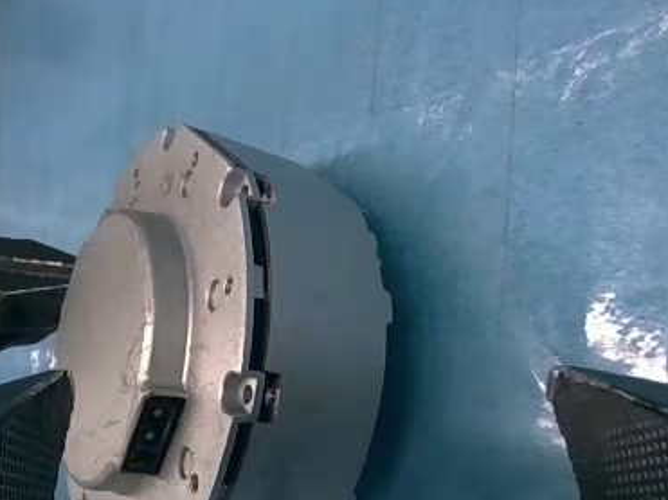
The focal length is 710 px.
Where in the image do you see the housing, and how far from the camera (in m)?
[305, 383], 0.114 m

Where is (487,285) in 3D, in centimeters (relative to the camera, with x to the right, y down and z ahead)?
(2.5, 0.6, 12.5)

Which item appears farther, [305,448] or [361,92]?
[361,92]

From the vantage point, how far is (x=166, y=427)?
116 millimetres

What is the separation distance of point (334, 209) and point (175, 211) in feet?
0.094

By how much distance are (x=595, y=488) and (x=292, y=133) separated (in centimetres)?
11.7

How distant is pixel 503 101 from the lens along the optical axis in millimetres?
131

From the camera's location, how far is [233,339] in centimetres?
11.0

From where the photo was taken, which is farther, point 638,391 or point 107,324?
point 107,324

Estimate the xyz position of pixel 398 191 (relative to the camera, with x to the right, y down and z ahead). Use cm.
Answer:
(1.3, -1.1, 14.7)

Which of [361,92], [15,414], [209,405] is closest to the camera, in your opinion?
[15,414]

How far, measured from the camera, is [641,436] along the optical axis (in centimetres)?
8.3

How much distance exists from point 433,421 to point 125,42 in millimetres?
221

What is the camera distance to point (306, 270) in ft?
0.393

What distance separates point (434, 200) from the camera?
5.45 inches

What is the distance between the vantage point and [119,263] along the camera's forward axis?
123 mm

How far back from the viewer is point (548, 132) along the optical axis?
0.404ft

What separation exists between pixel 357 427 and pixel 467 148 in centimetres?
5.4
